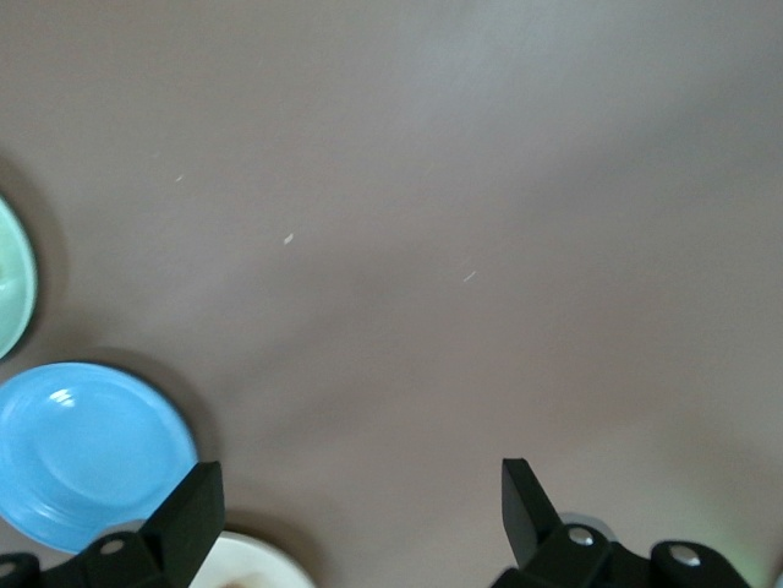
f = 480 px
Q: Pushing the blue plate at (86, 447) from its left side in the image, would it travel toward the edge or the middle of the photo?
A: the middle
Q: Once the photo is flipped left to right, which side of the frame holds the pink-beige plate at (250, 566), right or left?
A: right
